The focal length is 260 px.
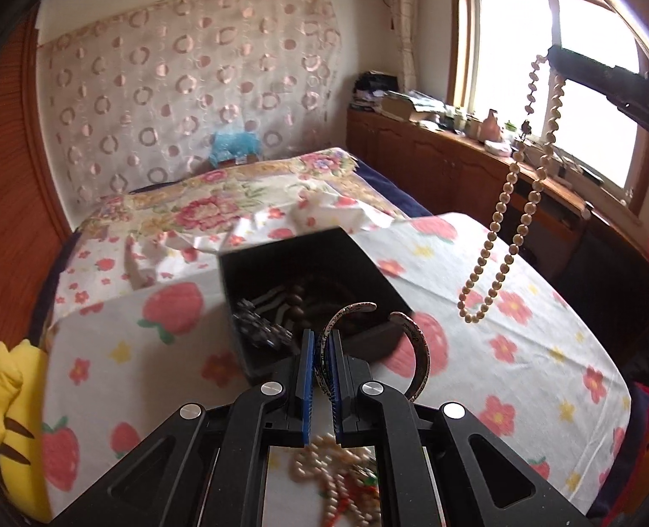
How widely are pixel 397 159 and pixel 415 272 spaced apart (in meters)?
1.618

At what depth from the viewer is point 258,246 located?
0.783ft

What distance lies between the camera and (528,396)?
173 mm

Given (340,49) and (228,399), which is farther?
(340,49)

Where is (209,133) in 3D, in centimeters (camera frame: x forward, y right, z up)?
(163.6, -84.5, 96.9)

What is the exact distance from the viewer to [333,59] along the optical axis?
161.4cm

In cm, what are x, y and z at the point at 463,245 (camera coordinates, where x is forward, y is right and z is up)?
(35.2, 20.7, 2.8)

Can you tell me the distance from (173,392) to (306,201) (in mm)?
803

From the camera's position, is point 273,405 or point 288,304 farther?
point 288,304

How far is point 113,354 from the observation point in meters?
0.193

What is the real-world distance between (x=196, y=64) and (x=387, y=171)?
1.615 meters

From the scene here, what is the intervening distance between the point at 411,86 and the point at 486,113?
61.9cm

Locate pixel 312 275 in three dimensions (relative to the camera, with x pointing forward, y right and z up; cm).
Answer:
(27.0, -1.2, -1.2)

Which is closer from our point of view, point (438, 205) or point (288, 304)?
point (288, 304)

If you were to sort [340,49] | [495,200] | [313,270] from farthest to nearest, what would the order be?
1. [340,49]
2. [495,200]
3. [313,270]

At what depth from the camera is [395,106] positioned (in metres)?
1.531

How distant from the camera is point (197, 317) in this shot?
0.240 m

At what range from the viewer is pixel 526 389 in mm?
179

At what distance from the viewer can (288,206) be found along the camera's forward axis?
958mm

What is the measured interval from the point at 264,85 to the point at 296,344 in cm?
199.0

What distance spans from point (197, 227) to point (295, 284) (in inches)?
30.15

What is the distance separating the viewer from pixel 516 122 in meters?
1.129

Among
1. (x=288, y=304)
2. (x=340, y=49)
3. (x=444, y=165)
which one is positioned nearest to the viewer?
(x=288, y=304)
